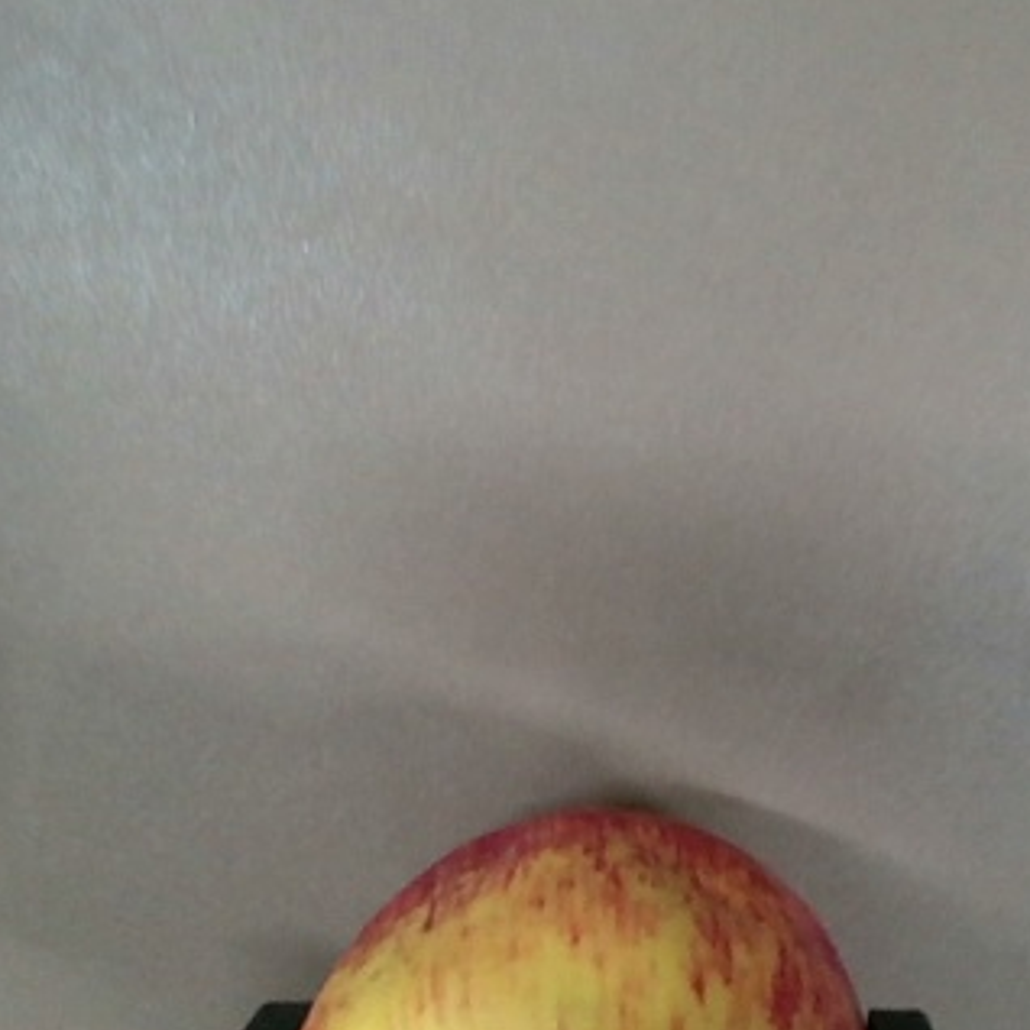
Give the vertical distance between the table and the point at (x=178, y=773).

0 mm

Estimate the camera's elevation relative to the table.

180 mm

